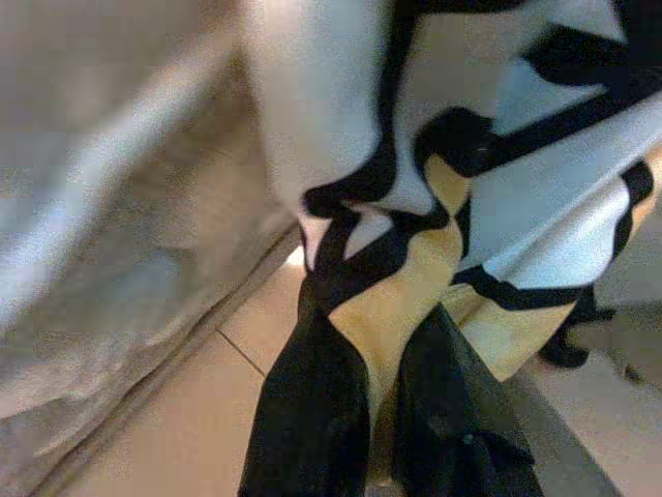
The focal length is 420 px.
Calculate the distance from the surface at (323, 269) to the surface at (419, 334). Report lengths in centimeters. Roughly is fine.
about 2 cm

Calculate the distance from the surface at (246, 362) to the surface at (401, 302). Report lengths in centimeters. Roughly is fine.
about 59 cm

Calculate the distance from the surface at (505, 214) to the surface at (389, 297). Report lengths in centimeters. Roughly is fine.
about 3 cm

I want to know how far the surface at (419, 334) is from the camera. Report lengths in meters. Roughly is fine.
about 0.07 m

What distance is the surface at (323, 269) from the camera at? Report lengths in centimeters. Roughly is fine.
about 7 cm

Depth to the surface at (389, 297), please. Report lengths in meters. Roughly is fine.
about 0.07 m

